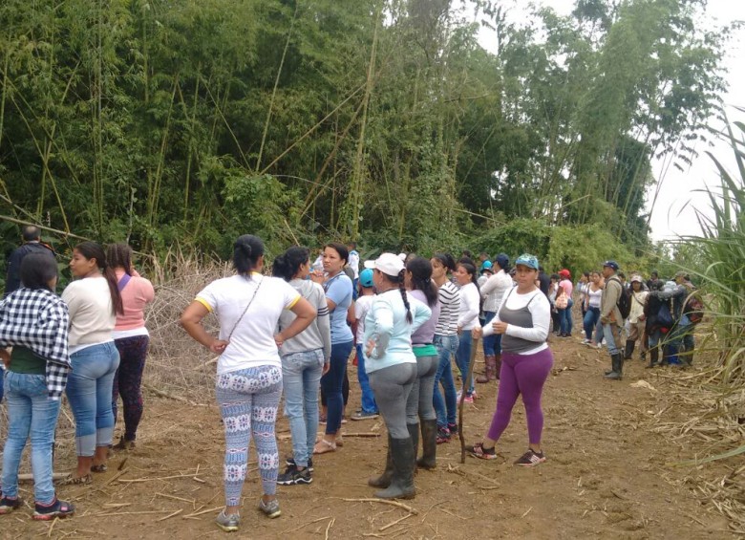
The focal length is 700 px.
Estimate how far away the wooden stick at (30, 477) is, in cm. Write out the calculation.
Edges: (18, 477), (69, 476)
Real span ≈ 30.6 cm
Span in the image = sqrt((69 - 18)^2 + (477 - 476)^2) = 51 px
Depth = focal length * real span / span in the image = 700 * 30.6 / 51 = 420.0 cm
